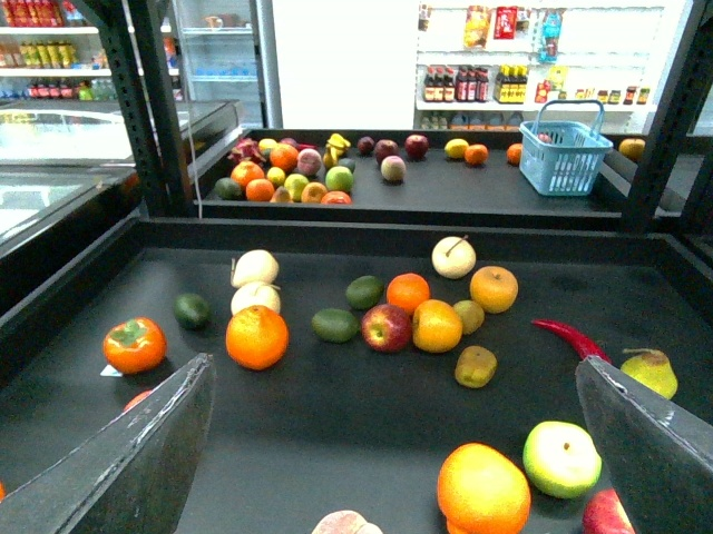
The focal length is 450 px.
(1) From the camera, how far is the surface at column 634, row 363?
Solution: 0.641 m
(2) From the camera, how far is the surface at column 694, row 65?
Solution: 0.807 m
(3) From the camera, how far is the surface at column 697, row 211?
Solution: 1.014 m
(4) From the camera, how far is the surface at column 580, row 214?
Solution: 1.124 m
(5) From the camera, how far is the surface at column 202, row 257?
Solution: 1.009 m
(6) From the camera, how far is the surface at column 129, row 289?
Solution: 0.898 m
